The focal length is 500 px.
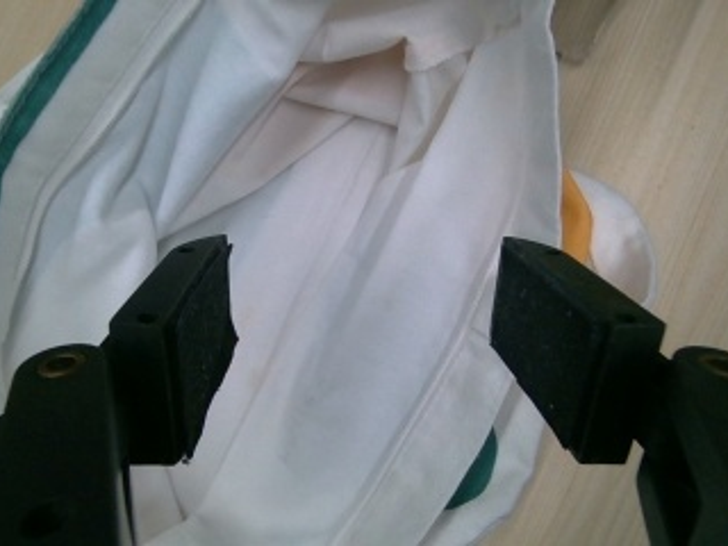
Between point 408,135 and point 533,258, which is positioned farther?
point 408,135

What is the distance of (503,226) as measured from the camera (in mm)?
208

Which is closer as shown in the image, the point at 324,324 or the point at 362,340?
the point at 362,340

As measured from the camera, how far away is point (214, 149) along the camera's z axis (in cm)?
22.4

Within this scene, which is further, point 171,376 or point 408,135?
point 408,135

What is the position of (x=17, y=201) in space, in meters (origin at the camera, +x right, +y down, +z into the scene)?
(-0.135, -0.028, 0.182)

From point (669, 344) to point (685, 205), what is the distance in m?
0.07

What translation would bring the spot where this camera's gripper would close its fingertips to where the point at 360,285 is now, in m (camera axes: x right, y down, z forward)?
(-0.004, 0.004, 0.109)

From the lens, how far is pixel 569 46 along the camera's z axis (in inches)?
10.47

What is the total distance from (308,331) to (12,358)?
0.434 feet

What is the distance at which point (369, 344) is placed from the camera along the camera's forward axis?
21.9 centimetres

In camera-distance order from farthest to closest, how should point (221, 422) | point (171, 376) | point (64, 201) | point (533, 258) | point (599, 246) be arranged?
1. point (221, 422)
2. point (599, 246)
3. point (64, 201)
4. point (533, 258)
5. point (171, 376)

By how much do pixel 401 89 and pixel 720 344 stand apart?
195mm

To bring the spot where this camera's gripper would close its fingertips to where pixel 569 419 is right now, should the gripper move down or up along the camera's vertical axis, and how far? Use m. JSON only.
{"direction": "down", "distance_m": 0.022}

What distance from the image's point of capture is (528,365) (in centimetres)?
9.6

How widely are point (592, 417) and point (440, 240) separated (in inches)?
5.57

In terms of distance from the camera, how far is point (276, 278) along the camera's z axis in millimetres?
255

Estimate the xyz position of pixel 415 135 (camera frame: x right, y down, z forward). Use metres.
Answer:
(0.023, -0.064, 0.231)

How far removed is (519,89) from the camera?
20.1 cm

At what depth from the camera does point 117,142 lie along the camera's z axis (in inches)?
7.94

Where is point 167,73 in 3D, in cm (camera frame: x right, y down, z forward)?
(-8.7, -8.8, 21.1)

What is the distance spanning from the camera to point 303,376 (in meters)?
0.24

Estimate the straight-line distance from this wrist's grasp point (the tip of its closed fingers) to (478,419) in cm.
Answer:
10.9

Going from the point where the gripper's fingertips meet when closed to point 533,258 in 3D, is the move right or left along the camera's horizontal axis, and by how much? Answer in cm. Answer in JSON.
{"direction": "right", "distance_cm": 3.0}

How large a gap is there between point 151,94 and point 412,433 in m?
0.18

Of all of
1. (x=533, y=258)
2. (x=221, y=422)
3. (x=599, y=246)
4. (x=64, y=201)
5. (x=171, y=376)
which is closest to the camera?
(x=171, y=376)

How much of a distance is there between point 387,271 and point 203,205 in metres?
0.10
